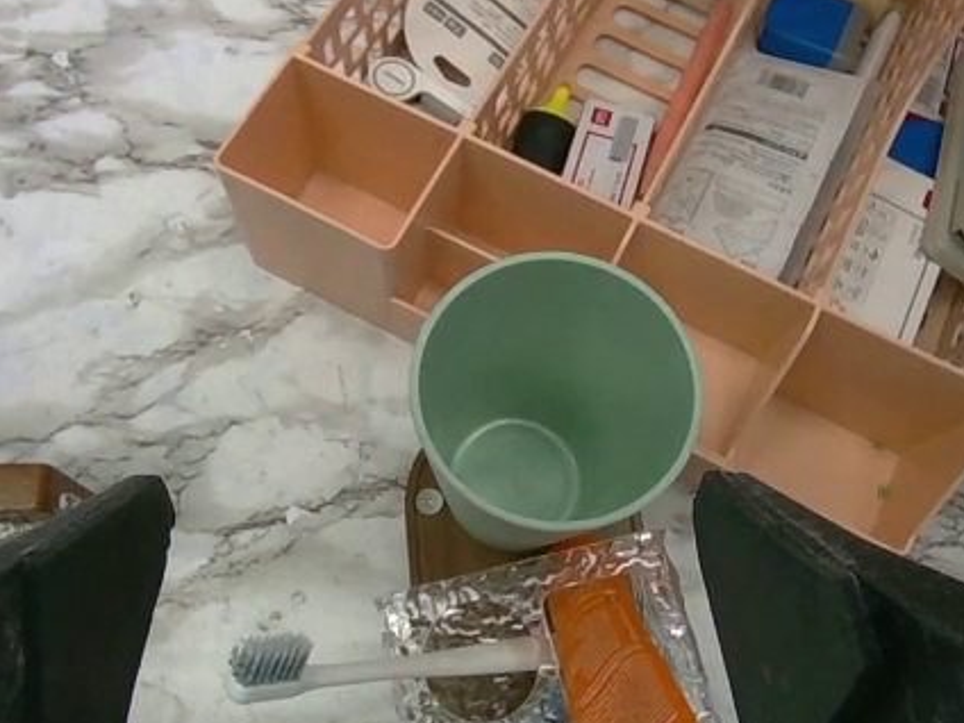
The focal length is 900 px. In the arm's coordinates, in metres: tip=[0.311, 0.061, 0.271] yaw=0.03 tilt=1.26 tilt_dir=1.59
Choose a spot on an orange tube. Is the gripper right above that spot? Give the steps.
Orange tube: at (619, 703)
Going straight down, the gripper lands at: (429, 609)
Offset right in the picture ≈ 0.053 m
Offset up in the picture ≈ -0.031 m
Picture right, in the arm's axes = (cos(yaw), sin(yaw)) = (cos(0.03), sin(0.03)) = (1.000, 0.030)
Picture up, in the arm's axes = (-sin(yaw), cos(yaw)) = (-0.030, 1.000)
Move = offset right * picture right + offset up * picture up = 0.053 * (1.000, 0.030) + (-0.031) * (-0.030, 1.000) = (0.054, -0.029) m
Target = tip + move = (0.311, 0.061) + (0.054, -0.029) = (0.365, 0.032) m
Distance to move = sqrt(0.054^2 + (-0.029)^2) = 0.061 m
Lined up (within 0.02 m)? 0.061 >= 0.02, so no
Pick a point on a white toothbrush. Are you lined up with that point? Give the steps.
White toothbrush: at (399, 665)
Going straight down, the gripper lands at: (429, 609)
Offset right in the picture ≈ -0.010 m
Offset up in the picture ≈ -0.018 m
Picture right, in the arm's axes = (cos(yaw), sin(yaw)) = (cos(0.03), sin(0.03)) = (1.000, 0.030)
Picture up, in the arm's axes = (-sin(yaw), cos(yaw)) = (-0.030, 1.000)
Move = offset right * picture right + offset up * picture up = -0.010 * (1.000, 0.030) + (-0.018) * (-0.030, 1.000) = (-0.009, -0.018) m
Target = tip + move = (0.311, 0.061) + (-0.009, -0.018) = (0.302, 0.043) m
Distance to move = sqrt((-0.009)^2 + (-0.018)^2) = 0.02012 m
Lined up (within 0.02 m)? 0.02012 >= 0.02, so no
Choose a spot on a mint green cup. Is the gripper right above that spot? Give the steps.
Mint green cup: at (553, 394)
Going straight down, the gripper lands at: (429, 609)
Offset right in the picture ≈ 0.049 m
Offset up in the picture ≈ 0.090 m
Picture right, in the arm's axes = (cos(yaw), sin(yaw)) = (cos(0.03), sin(0.03)) = (1.000, 0.030)
Picture up, in the arm's axes = (-sin(yaw), cos(yaw)) = (-0.030, 1.000)
Move = offset right * picture right + offset up * picture up = 0.049 * (1.000, 0.030) + 0.090 * (-0.030, 1.000) = (0.046, 0.091) m
Target = tip + move = (0.311, 0.061) + (0.046, 0.091) = (0.357, 0.152) m
Distance to move = sqrt(0.046^2 + 0.091^2) = 0.102 m
Lined up (within 0.02 m)? 0.102 >= 0.02, so no
